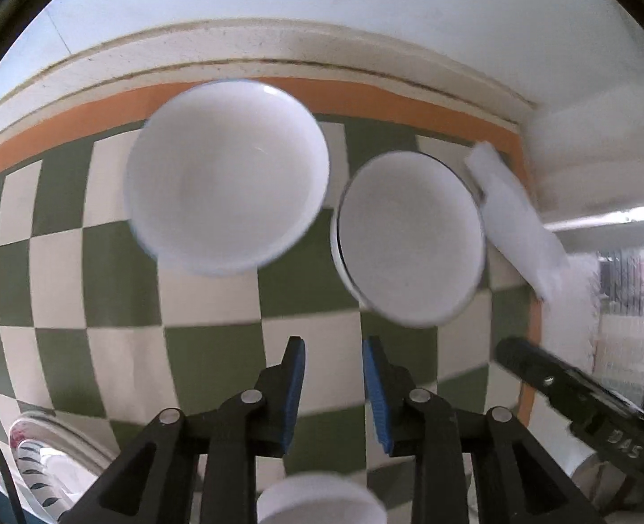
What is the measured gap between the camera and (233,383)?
0.17 meters

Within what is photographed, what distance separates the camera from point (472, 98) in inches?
9.91

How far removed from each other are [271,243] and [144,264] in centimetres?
10.5

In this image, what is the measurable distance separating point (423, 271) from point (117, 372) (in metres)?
0.24

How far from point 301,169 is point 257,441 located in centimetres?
13.4

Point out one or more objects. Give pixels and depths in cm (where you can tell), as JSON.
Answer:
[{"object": "smaller", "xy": [408, 239]}, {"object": "larger", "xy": [227, 176], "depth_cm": 15.1}]

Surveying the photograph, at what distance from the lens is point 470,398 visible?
0.750ft

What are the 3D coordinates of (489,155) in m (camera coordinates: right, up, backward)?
(0.181, 0.118, -0.243)

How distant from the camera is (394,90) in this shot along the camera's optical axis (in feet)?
0.74

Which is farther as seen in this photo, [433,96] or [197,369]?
[433,96]

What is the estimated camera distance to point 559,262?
258mm

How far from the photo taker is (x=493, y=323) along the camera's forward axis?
0.786 ft

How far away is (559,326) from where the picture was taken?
31.7cm

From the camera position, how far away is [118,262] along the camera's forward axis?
15.9cm

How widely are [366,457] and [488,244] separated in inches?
9.35

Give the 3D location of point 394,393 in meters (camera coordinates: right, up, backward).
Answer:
(0.023, -0.042, -0.078)

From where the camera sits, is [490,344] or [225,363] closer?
[225,363]

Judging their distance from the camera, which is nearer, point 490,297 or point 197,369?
point 197,369
